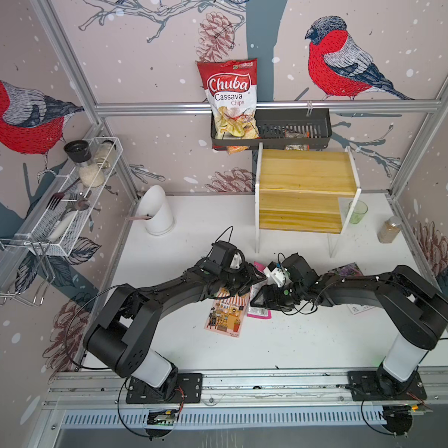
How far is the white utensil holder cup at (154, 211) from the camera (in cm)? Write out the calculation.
Physical span ≈ 19.1 cm
Endpoints: (145, 188), (162, 234)
Span in the image = √((162 - 145)² + (234 - 188)²) = 49 px
Focal length ≈ 270 px
Distance = focal length × physical span / span in the image = 270 × 19.1 / 49 = 105.2 cm
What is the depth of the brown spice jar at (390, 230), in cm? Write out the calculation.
Physical span ≈ 11.8 cm
Endpoints: (379, 241), (401, 220)
Span in the image = √((401 - 379)² + (241 - 220)²) = 30 px
Distance = focal length × physical span / span in the image = 270 × 11.8 / 30 = 106.2 cm
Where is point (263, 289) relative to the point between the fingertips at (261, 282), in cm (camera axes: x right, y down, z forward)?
0.2, 0.5, -7.0
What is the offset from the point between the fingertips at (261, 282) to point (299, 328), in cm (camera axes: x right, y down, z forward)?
12.1, 14.2, -1.7
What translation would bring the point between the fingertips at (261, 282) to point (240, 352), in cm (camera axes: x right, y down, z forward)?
-6.4, 20.2, -4.8
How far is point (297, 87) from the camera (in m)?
0.945
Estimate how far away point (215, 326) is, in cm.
85.5
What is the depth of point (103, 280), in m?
1.019
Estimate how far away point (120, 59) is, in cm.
85.5
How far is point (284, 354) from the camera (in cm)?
81.5
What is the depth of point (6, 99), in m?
0.648
